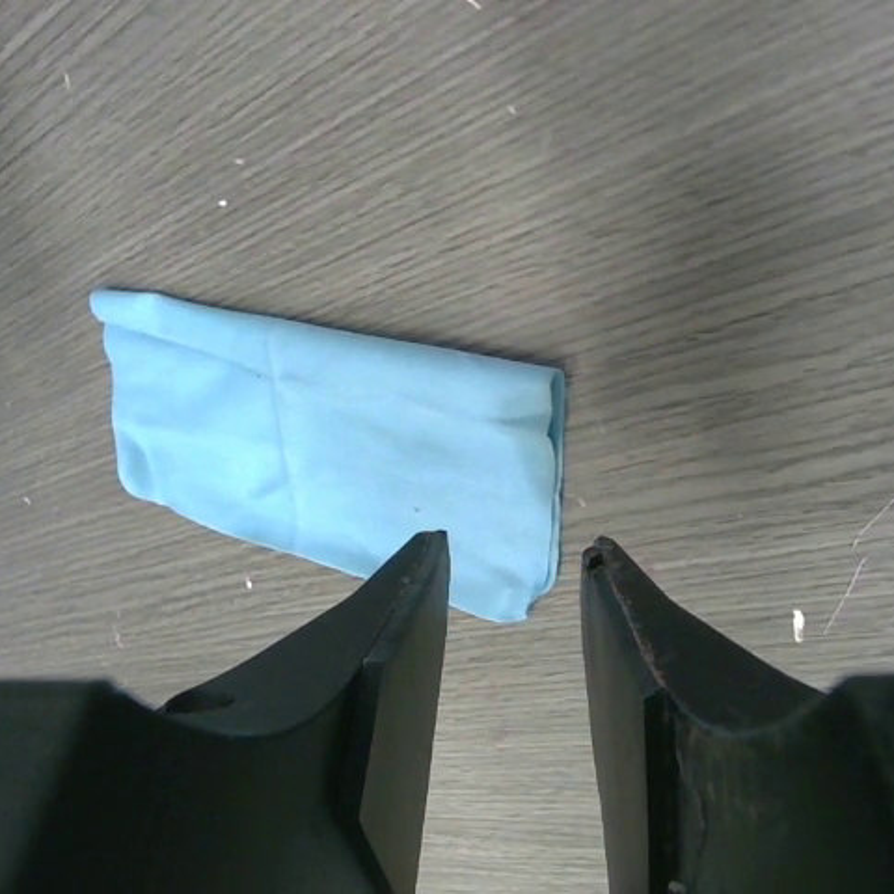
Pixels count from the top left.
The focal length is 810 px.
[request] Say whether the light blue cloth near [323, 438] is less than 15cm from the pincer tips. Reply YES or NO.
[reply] YES
